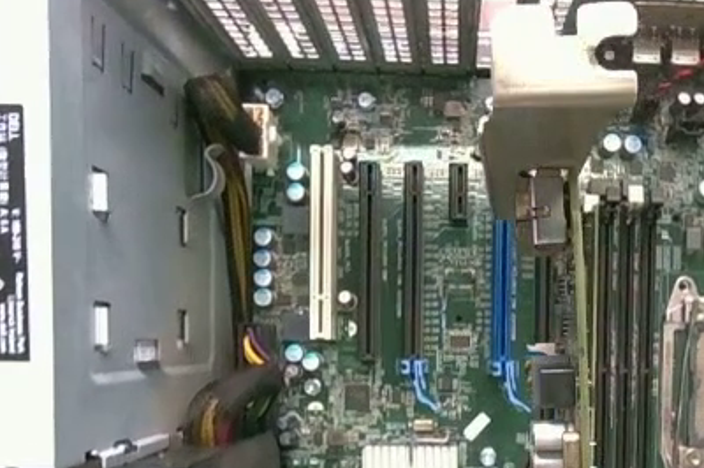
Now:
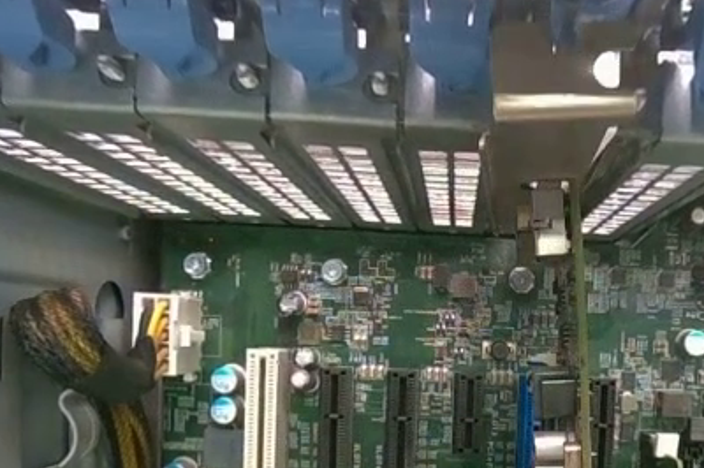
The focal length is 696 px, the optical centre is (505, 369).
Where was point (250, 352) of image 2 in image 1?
[313, 148]
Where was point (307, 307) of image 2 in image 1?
[348, 125]
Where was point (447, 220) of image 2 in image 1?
[442, 55]
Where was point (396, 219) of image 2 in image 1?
[408, 56]
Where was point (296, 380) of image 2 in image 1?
[344, 169]
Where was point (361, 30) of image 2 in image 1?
out of view
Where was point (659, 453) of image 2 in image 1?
[586, 208]
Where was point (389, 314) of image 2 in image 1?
[404, 130]
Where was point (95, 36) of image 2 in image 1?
out of view
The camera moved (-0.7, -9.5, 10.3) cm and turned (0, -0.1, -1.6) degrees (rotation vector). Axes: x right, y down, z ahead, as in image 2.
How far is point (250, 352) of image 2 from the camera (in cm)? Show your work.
Same point in image 1: (313, 148)
Lens distortion: small
Corrected for the turn = (313, 148) rotated by (0, 0.1, 1.6) degrees = (321, 143)
Parallax in y = 143 - 352 = -209 px
Pixels from centre = 143 - 369 = -226 px
Depth = (focal length · move down - pixels from centre · move ahead) / parallax = (696 · (-9.5) - (-226) · 10.3) / (-209) = (-6612 - (-2327.8)) / (-209) = -4284.2 / (-209) = 20.5 cm
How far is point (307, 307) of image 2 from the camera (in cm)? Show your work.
Same point in image 1: (348, 125)
Lens distortion: small
Corrected for the turn = (348, 125) rotated by (0, 0.1, 1.6) degrees = (356, 121)
Parallax in y = 121 - 307 = -186 px
Pixels from centre = 121 - 369 = -248 px
Depth = (focal length · move down - pixels from centre · move ahead) / parallax = (696 · (-9.5) - (-248) · 10.3) / (-186) = (-6612 - (-2554.4)) / (-186) = -4057.6 / (-186) = 21.8 cm
